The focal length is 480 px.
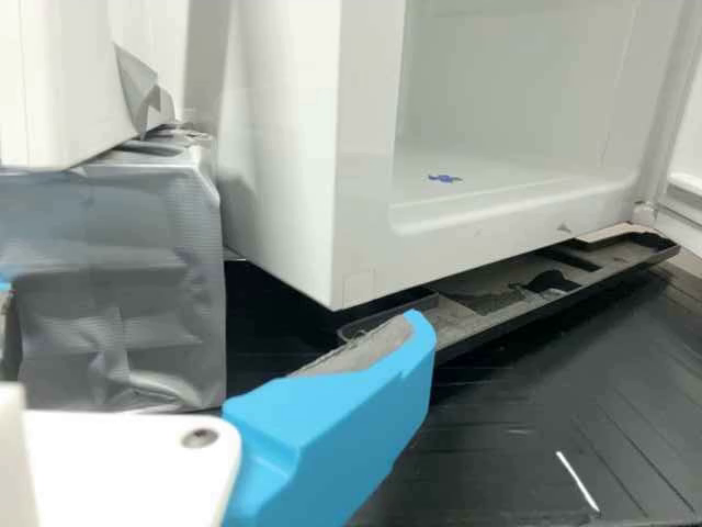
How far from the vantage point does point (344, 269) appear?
209 millimetres

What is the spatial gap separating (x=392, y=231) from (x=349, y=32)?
3.28 inches

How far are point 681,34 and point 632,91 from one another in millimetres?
47

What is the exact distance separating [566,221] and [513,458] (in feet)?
0.560

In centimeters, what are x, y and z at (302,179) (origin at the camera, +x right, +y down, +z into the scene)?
(-2.4, -3.7, 21.1)

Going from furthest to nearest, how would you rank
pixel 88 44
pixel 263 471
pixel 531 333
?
1. pixel 531 333
2. pixel 88 44
3. pixel 263 471

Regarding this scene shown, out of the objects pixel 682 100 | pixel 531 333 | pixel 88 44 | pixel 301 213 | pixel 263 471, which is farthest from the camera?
pixel 682 100

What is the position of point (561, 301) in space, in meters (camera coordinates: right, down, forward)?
(0.119, 0.022, 0.278)

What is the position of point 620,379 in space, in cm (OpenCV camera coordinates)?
(13.3, 5.8, 24.3)

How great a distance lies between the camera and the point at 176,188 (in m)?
0.179

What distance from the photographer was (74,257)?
18.4 centimetres

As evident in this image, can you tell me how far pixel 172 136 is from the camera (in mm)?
220

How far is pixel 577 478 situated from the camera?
0.185 meters

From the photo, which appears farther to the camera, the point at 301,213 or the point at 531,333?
the point at 531,333

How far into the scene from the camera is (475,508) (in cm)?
17.0

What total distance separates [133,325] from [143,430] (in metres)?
0.141

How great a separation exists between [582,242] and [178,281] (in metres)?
0.279

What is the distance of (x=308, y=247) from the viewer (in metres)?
0.216

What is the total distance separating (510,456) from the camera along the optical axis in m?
0.192

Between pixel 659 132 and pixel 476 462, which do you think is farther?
pixel 659 132

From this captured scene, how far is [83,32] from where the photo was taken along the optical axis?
0.168m

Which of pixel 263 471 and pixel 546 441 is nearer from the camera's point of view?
pixel 263 471
